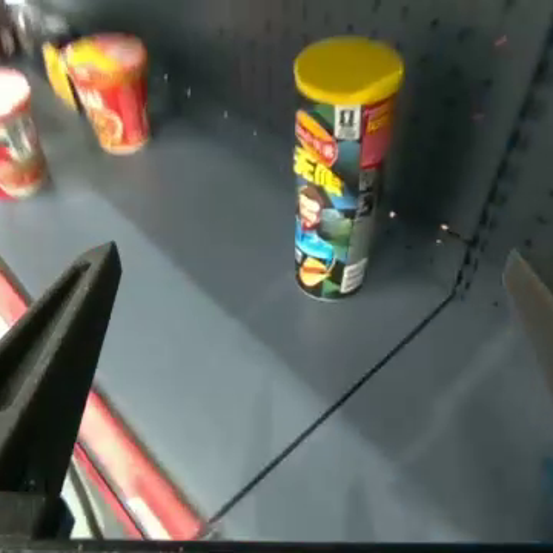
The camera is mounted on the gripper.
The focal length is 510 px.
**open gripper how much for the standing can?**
around 2.6 in

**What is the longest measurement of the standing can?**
around 8.5 in

